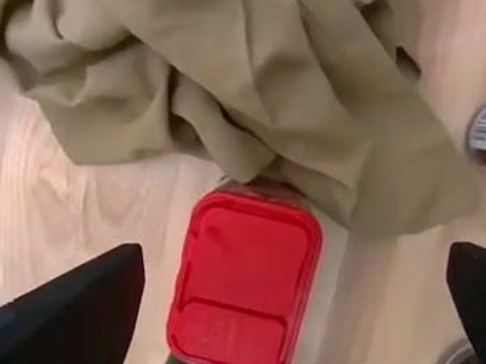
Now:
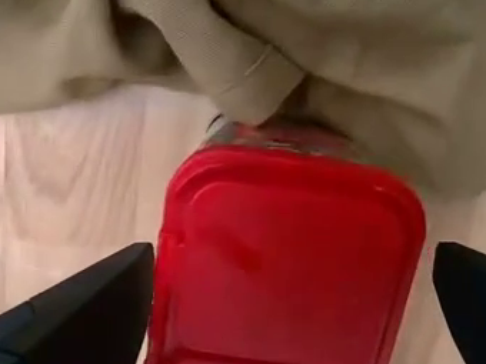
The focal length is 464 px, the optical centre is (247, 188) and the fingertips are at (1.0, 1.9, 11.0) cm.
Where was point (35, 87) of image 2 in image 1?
[117, 152]
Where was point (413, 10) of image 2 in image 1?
[329, 129]
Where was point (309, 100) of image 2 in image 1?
[281, 170]
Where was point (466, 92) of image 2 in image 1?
[365, 172]
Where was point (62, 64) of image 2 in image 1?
[136, 142]
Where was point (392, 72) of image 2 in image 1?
[323, 159]
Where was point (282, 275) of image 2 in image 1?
[246, 259]
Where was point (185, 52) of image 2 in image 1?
[206, 139]
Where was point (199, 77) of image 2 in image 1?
[213, 153]
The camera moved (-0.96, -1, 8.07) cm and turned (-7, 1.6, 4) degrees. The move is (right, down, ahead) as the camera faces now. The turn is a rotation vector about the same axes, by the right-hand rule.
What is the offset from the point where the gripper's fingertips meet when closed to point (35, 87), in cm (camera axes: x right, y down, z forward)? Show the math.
In image 1: (117, 152)
Lens distortion: small
Corrected for the turn = (117, 152) rotated by (7, -1.6, -4) degrees = (96, 104)
Disparity in x = 96 - 35 = 61 px
Pixels from centre = 96 - 247 = -151 px
Depth = (focal length · move right - pixels from centre · move ahead) / disparity = (464 · (-0.96) - (-151) · 8.07) / 61 = (-445.44 - (-1218.57)) / 61 = 773.13 / 61 = 12.7 cm
Right of the camera = (x - centre x) · depth / focal length = (35 - 247) · 12.7 / 464 = -5.8 cm
Down from the camera = (y - centre y) · depth / focal length = (87 - 188) · 12.7 / 464 = -2.8 cm
Offset = (right, down, depth) - fingertips = (-5.8, -2.8, 12.7) - (1.0, 1.9, 11.0) = (-6.8, -4.7, 1.7) cm
If I closed now, would that point be between the fingertips? no
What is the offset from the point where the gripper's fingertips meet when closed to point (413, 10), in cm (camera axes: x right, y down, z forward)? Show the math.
In image 1: (329, 129)
Lens distortion: small
Corrected for the turn = (329, 129) rotated by (7, -1.6, -4) degrees = (311, 65)
Disparity in x = 311 - 413 = -102 px
Pixels from centre = 311 - 247 = 64 px
Depth = (focal length · move right - pixels from centre · move ahead) / disparity = (464 · (-0.96) - 64 · 8.07) / (-102) = (-445.44 - 516.48) / (-102) = -961.92 / (-102) = 9.4 cm
Right of the camera = (x - centre x) · depth / focal length = (413 - 247) · 9.4 / 464 = 3.4 cm
Down from the camera = (y - centre y) · depth / focal length = (10 - 188) · 9.4 / 464 = -3.6 cm
Offset = (right, down, depth) - fingertips = (3.4, -3.6, 9.4) - (1.0, 1.9, 11.0) = (2.4, -5.5, -1.6) cm
If I closed now, would that point be between the fingertips? no
